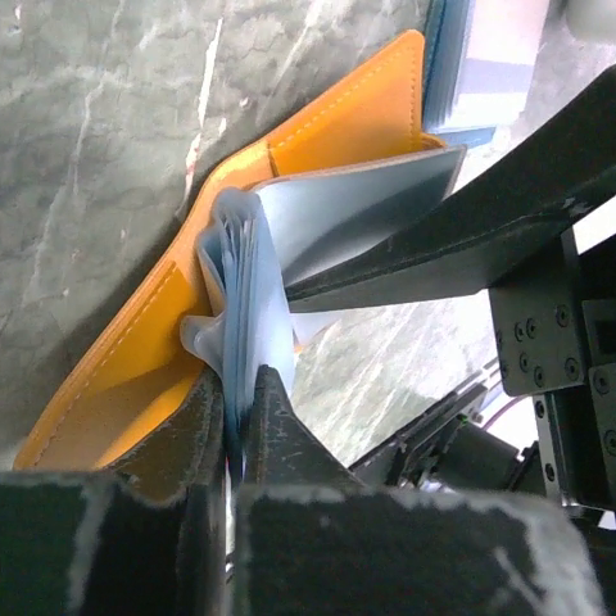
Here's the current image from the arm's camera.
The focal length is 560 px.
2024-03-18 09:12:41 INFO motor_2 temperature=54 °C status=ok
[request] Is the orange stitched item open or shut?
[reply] The orange stitched item is open.
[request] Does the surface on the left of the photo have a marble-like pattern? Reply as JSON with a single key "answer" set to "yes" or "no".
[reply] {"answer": "yes"}
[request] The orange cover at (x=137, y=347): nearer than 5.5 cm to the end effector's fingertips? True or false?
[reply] true
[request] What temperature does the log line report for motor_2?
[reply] 54 °C
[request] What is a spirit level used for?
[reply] A spirit level is used to check whether a surface is perfectly horizontal or vertical.
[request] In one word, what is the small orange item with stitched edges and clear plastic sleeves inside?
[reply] Wallet
